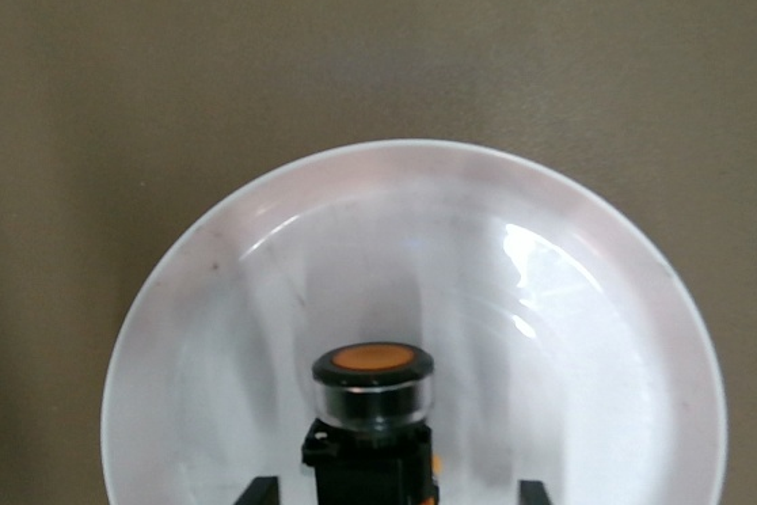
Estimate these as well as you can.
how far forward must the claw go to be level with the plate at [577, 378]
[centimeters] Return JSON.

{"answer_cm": 0.7}

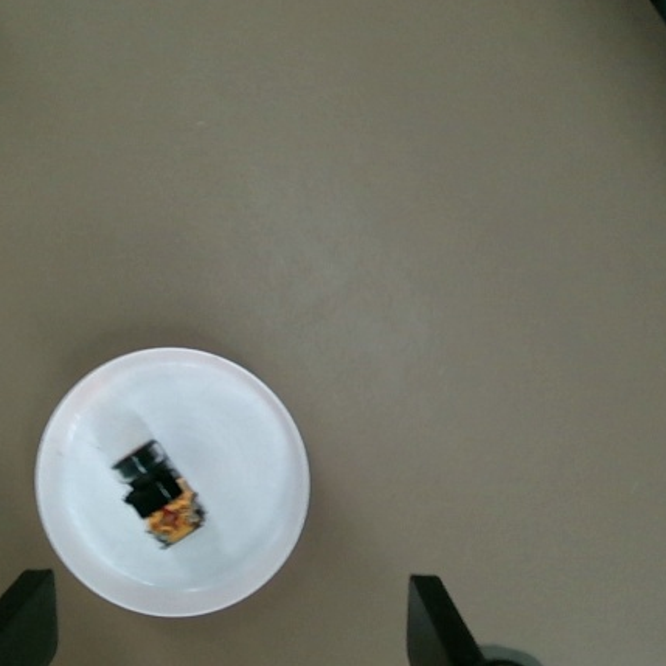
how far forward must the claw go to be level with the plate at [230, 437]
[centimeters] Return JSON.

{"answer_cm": 25.5}

